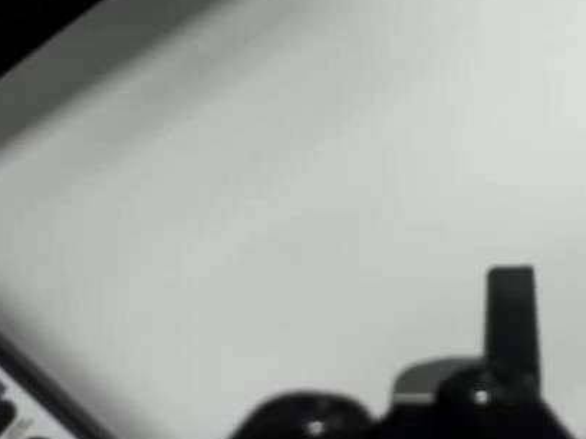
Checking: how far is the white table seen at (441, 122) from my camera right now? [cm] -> 23 centimetres
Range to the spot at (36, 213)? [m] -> 0.26 metres
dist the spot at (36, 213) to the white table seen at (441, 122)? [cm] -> 10 centimetres
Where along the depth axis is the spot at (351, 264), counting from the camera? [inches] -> 9 inches
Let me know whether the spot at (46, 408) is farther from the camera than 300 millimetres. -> No
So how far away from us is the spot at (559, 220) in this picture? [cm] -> 22 centimetres
